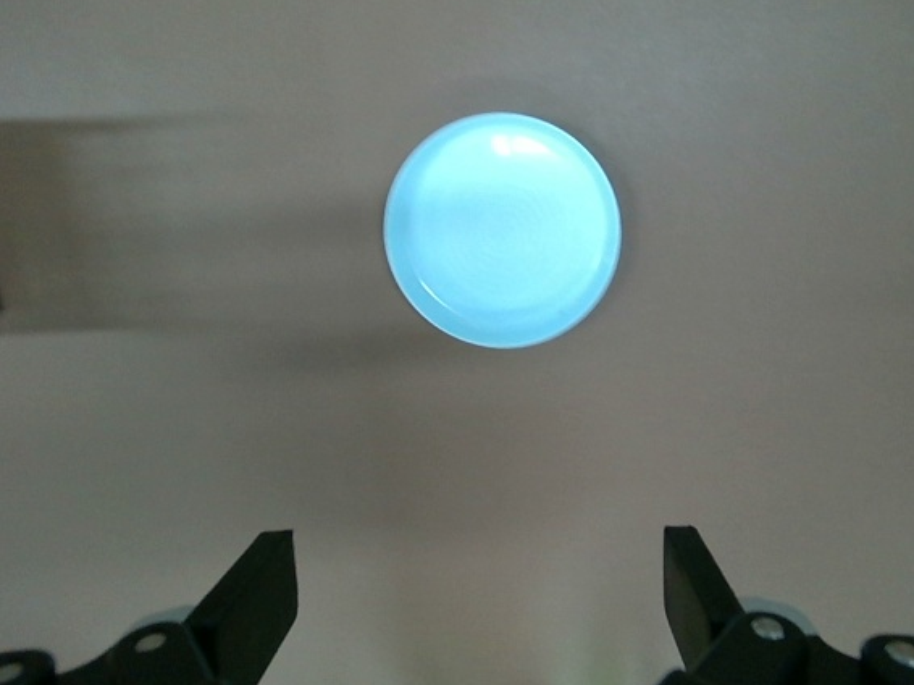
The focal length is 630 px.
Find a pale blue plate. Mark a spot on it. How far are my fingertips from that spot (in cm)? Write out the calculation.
Where the fingertips would meet: pixel (479, 540), depth ≈ 16.4 cm
Pale blue plate: pixel (503, 231), depth ≈ 50.4 cm
Forward = object depth - fingertip depth = 50.4 - 16.4 = 34.0 cm
Right of the fingertips ≈ -0.3 cm
Down from the fingertips ≈ -12.5 cm
Distance = √(forward² + right² + down²) = √(34.0² + (-0.3)² + (-12.5)²) = 36.2 cm
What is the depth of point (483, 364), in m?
0.54
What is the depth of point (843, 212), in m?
0.50
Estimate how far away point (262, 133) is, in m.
0.49
